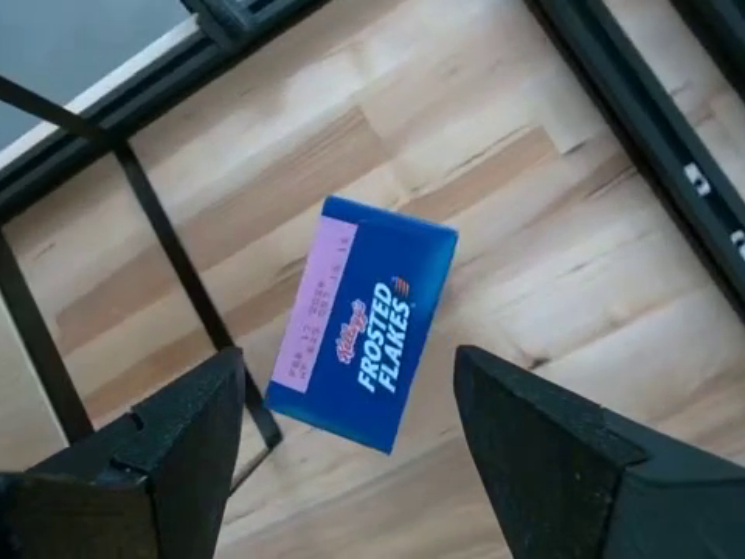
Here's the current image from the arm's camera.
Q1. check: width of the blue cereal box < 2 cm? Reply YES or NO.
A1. NO

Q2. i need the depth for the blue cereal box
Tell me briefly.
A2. About 15.6 cm.

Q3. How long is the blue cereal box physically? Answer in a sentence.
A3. It measures roughly 7.1 cm.

